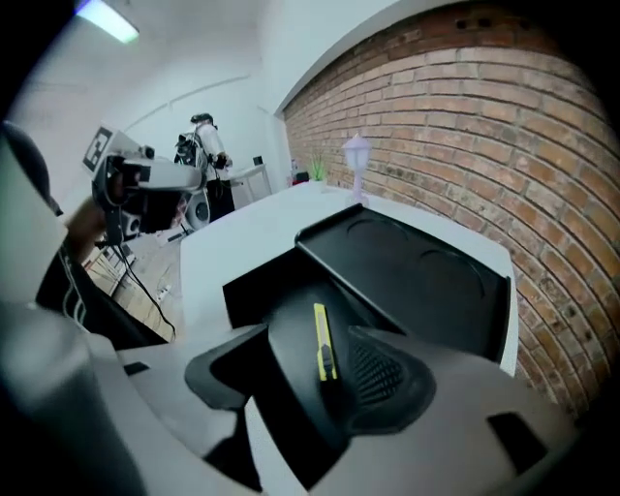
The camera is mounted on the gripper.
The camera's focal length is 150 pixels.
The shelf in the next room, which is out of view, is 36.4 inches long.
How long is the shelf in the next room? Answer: 36.4 inches
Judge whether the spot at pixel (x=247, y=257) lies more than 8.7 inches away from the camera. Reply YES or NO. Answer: YES
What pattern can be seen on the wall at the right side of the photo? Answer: It has rows of reddish-brown bricks separated by mortar lines.
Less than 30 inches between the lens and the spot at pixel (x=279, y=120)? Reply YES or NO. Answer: NO
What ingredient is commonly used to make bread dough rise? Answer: Yeast
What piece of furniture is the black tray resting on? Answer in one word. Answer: Table
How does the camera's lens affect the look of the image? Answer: The wide-angle lens bends straight lines and leaves the corners dark.
